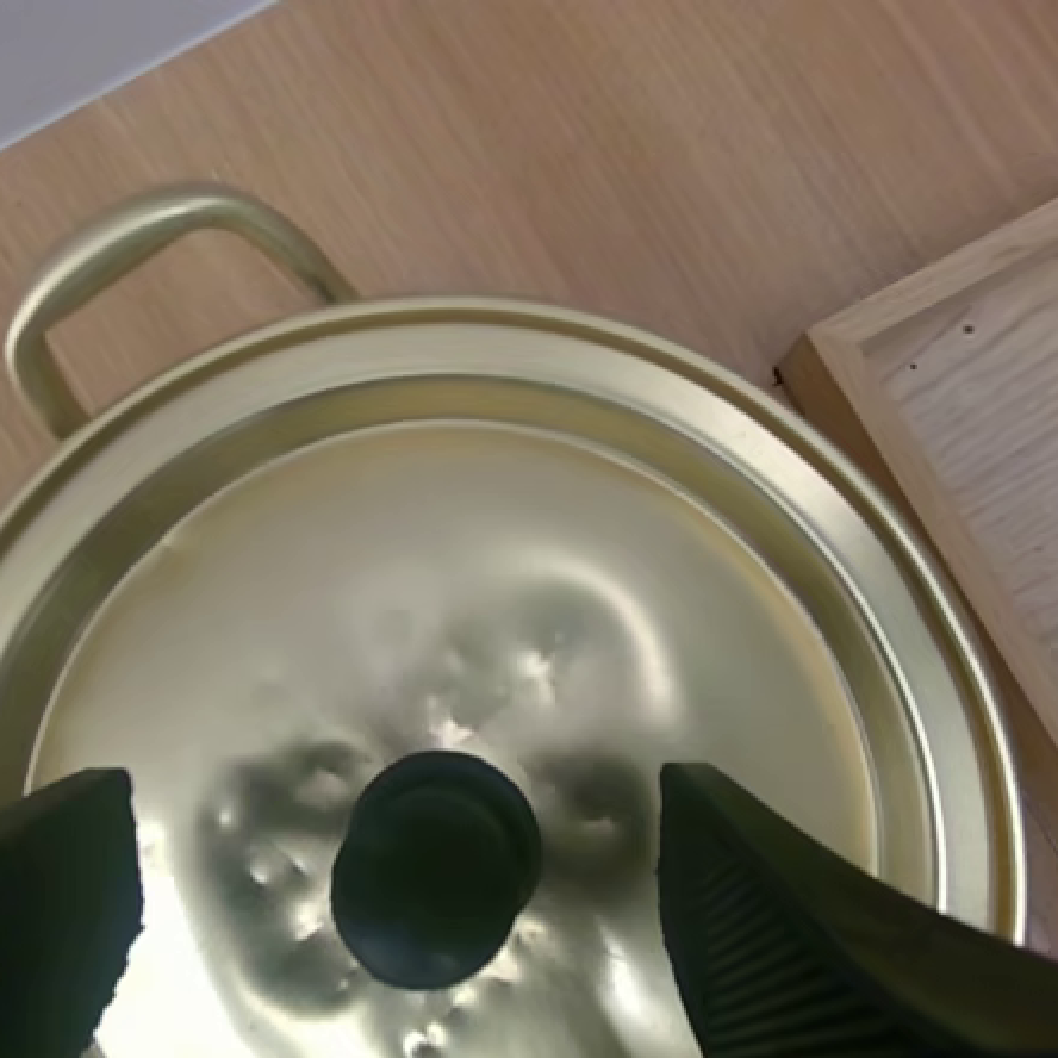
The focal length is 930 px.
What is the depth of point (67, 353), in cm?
23.2
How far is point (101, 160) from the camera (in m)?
0.238
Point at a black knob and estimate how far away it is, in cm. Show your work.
Position in the image: (437, 866)
Edges: (346, 828), (519, 914)
Apparent size = √((519 − 346)² + (914 − 828)²) = 193 px
Physical size ≈ 2.5 cm
Distance = focal length × physical size / apparent size = 930 × 2.5 / 193 = 12.0 cm
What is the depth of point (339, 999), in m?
0.138
